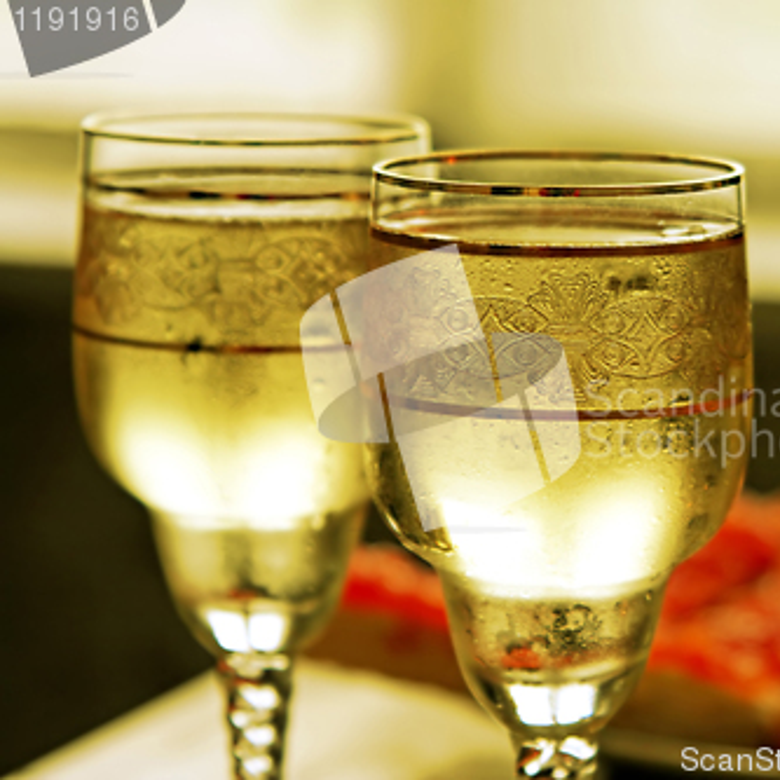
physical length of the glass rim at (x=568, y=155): 60 mm
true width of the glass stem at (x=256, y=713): 12 mm
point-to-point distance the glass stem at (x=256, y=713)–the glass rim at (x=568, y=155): 130 mm
